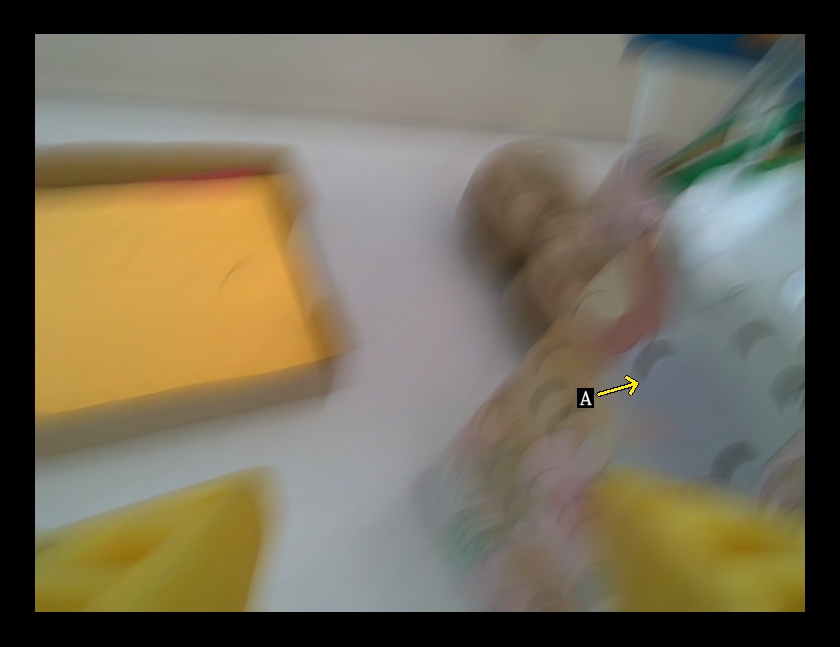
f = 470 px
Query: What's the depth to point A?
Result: about 156 mm
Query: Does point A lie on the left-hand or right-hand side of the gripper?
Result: right
